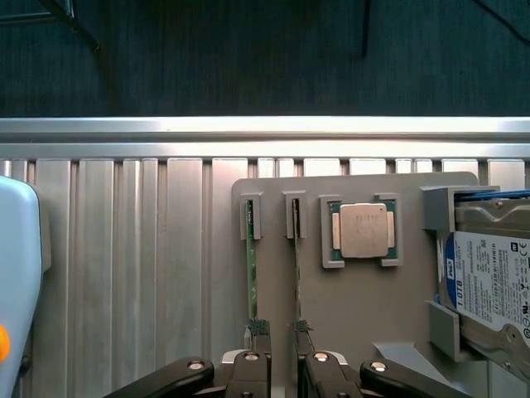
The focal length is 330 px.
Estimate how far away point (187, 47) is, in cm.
116.5
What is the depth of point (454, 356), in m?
0.233
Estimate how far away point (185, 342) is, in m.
0.281
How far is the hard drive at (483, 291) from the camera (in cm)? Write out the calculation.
Physical size ≈ 10.6 cm
Edge pixels: (483, 192), (483, 354)
Size in the image = 354 − 192 = 162 px
Distance from the camera = focal length × physical size / size in the image = 330 × 10.6 / 162 = 21.6 cm
